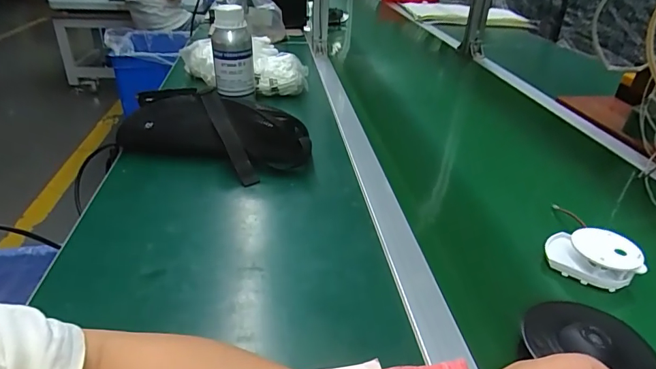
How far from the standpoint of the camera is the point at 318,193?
568 mm

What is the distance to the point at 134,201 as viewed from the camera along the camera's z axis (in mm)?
536

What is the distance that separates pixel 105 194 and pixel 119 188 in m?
0.021

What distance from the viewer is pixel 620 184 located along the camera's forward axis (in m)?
0.791

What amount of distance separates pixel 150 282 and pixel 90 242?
0.333 ft

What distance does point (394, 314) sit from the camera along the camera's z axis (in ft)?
1.246

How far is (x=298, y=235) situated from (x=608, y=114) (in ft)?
2.532

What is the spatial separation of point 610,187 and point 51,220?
1.965 meters

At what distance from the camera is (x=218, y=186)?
0.577 metres

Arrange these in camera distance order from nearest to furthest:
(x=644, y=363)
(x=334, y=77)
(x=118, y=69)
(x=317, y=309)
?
(x=644, y=363) < (x=317, y=309) < (x=334, y=77) < (x=118, y=69)

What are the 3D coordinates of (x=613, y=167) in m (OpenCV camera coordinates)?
(0.534, -0.031, 0.804)

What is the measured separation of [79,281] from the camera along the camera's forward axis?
414 mm

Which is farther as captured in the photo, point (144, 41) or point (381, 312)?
point (144, 41)

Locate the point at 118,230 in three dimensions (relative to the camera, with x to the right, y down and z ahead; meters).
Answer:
(-0.240, 0.052, 0.484)

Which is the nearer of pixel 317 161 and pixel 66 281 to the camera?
pixel 66 281

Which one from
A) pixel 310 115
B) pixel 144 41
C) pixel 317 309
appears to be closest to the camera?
pixel 317 309

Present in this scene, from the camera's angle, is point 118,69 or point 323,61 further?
point 118,69

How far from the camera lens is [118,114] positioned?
8.428ft

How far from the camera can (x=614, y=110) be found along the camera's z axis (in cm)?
88.9

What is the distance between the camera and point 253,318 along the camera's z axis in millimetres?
385

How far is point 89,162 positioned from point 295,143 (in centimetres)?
32.7

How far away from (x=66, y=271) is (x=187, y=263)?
0.387 feet

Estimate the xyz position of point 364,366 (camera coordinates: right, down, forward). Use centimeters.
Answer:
(2.8, 14.3, 33.7)
